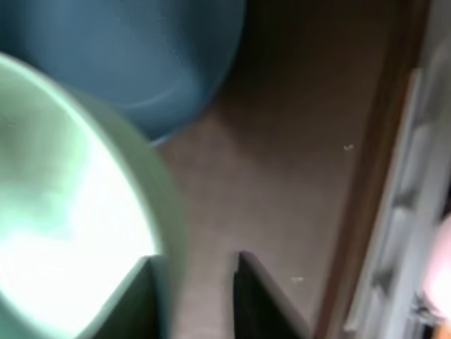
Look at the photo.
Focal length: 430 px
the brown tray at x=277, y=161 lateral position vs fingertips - right 58 millimeters
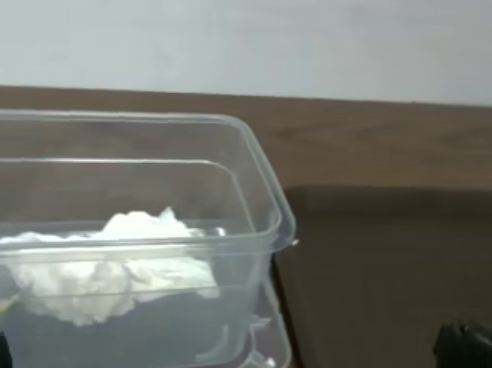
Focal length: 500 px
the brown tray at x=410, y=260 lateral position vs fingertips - right 146 millimeters
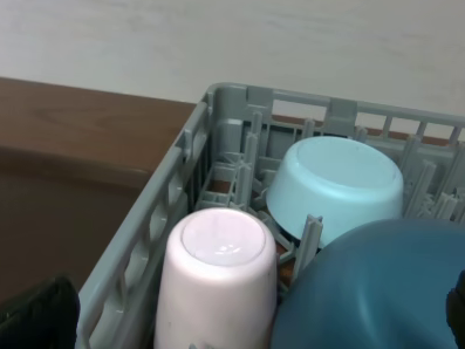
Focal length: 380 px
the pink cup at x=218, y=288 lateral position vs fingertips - left 19 millimeters
